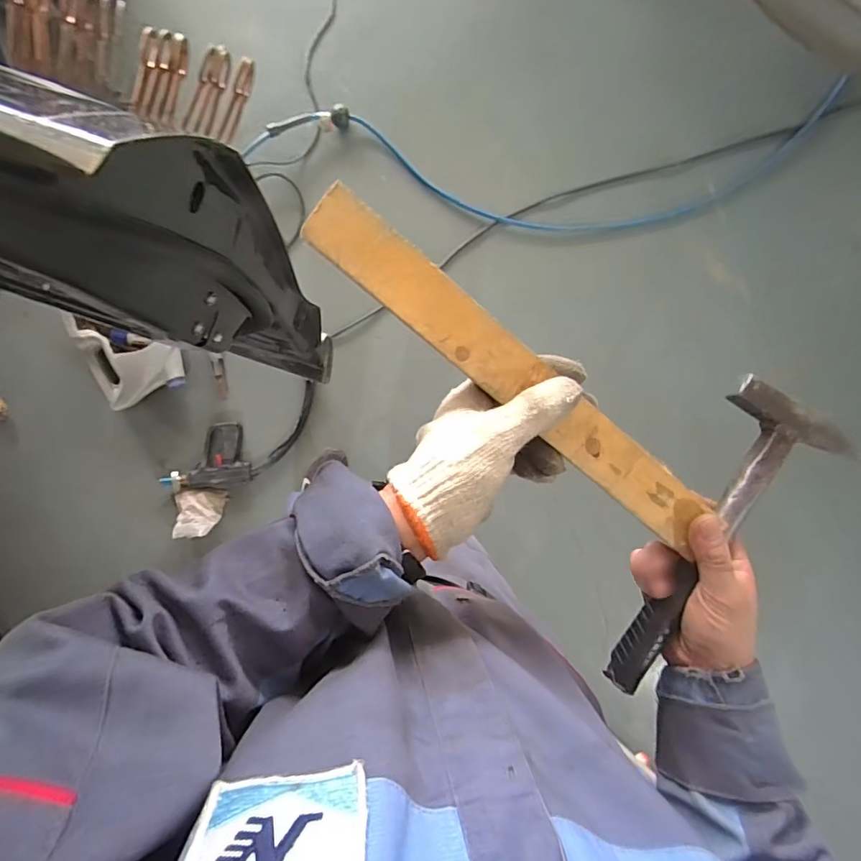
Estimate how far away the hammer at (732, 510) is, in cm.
40.0
